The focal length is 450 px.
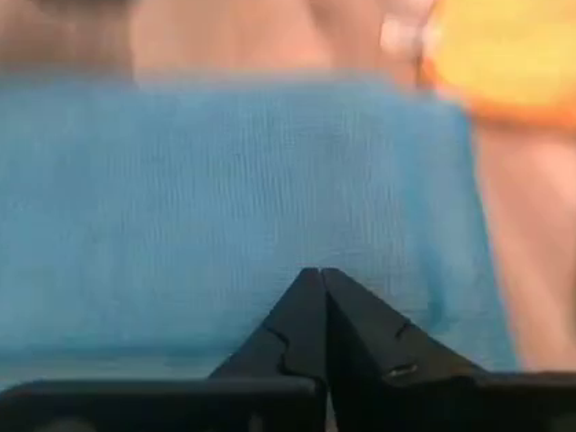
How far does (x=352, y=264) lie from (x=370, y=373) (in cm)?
5.7

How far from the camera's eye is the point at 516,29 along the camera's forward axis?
0.270m

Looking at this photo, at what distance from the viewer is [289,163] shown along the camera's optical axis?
136 mm

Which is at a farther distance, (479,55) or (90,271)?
(479,55)

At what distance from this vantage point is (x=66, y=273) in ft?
0.373

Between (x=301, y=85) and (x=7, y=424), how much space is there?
0.132m

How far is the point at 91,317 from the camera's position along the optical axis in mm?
109

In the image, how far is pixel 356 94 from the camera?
0.499 ft

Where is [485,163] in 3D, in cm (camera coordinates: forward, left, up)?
(19.7, -8.6, 2.3)

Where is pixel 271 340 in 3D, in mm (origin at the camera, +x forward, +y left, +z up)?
(69, 3, -19)

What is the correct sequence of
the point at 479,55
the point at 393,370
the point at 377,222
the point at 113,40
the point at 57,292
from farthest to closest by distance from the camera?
1. the point at 479,55
2. the point at 113,40
3. the point at 377,222
4. the point at 57,292
5. the point at 393,370

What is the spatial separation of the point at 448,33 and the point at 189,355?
0.739ft

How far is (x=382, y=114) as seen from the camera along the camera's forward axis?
151 mm

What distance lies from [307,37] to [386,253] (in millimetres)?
137

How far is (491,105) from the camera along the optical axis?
0.214 meters

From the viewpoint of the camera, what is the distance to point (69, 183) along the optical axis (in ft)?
0.413

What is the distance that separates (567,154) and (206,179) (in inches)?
7.00

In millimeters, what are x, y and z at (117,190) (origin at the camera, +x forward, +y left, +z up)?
(127, 49, 7)

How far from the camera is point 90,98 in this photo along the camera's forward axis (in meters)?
0.139

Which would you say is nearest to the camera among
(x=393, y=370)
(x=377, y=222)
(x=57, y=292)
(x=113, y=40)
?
(x=393, y=370)

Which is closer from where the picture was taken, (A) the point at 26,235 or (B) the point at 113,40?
(A) the point at 26,235

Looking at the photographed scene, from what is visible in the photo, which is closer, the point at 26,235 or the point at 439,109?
the point at 26,235

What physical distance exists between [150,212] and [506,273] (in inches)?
4.91
